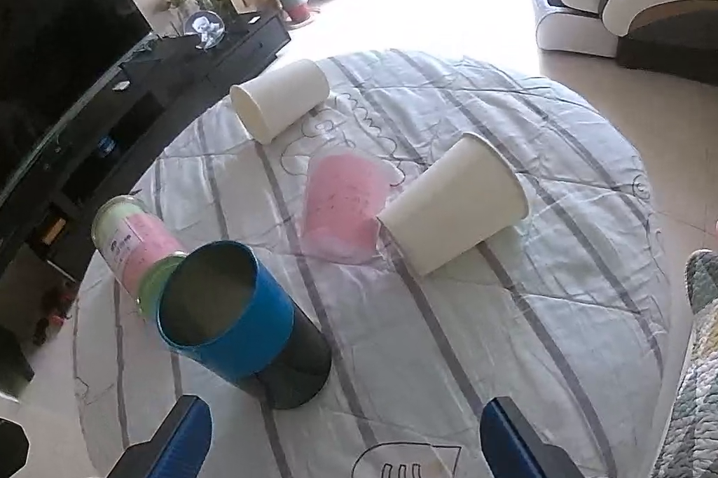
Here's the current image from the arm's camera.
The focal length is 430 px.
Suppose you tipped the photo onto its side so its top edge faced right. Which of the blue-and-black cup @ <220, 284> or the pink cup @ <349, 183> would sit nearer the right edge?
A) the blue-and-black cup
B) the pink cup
B
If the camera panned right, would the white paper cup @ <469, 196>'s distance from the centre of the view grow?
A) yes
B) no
B
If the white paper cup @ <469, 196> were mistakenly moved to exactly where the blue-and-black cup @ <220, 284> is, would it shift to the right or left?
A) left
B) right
A
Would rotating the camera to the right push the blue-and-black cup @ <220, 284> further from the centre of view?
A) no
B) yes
B
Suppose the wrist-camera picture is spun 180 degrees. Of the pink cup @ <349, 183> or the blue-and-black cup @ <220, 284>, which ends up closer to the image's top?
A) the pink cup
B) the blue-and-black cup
B
